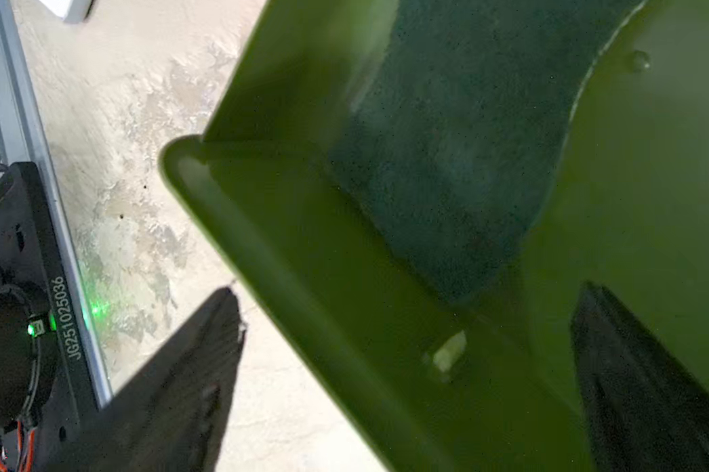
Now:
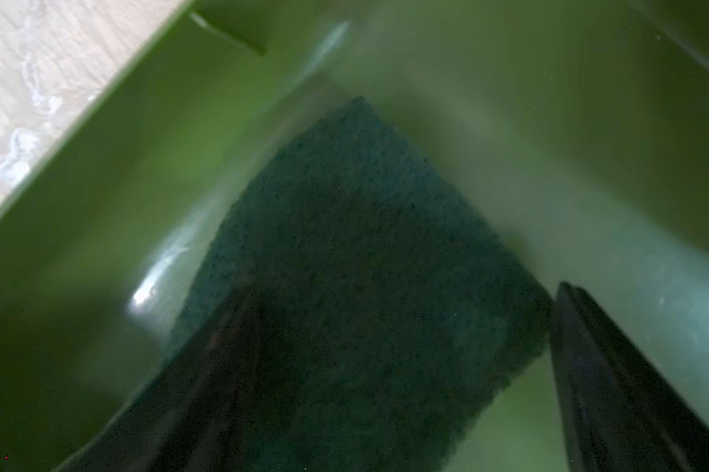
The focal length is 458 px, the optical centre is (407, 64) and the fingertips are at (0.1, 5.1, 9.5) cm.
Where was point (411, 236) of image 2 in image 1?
out of view
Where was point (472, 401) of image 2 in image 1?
[596, 20]
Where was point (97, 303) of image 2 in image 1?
[344, 62]
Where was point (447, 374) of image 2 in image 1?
[574, 9]
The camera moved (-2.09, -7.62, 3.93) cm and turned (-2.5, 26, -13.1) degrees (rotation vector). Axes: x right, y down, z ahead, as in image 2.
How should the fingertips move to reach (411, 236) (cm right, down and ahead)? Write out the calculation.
Same point in image 1: out of view, so can't triangulate
Estimated depth ≈ 10.7 cm
Right of the camera ≈ 0.1 cm
Down from the camera ≈ 3.8 cm
From the fingertips = (right, down, depth) − fingertips = (0.1, 3.8, 10.7) − (0.1, 5.1, 9.5) = (0.0, -1.3, 1.2) cm
Between the fingers? no
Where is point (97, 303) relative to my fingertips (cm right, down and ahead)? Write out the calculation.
Same point in image 1: (344, 62)
Lens distortion: small
Corrected for the turn = (344, 62) rotated by (2.5, -26, 13.1) degrees = (107, -5)
Shift in y = -5 − 303 = -308 px
Pixels from centre = -5 − 64 = -69 px
Depth = (focal length × move down − pixels from centre × move ahead) ÷ shift = (458 × (-7.62) − (-69) × 3.93) ÷ (-308) = (-3489.96 − (-271.17)) ÷ (-308) = -3218.79 ÷ (-308) = 10.5 cm
Right of the camera ≈ -7.1 cm
Down from the camera ≈ 5.1 cm
From the fingertips = (right, down, depth) − fingertips = (-7.1, 5.1, 10.5) − (0.1, 5.1, 9.5) = (-7.2, 0.0, 1.0) cm
Between the fingers? no
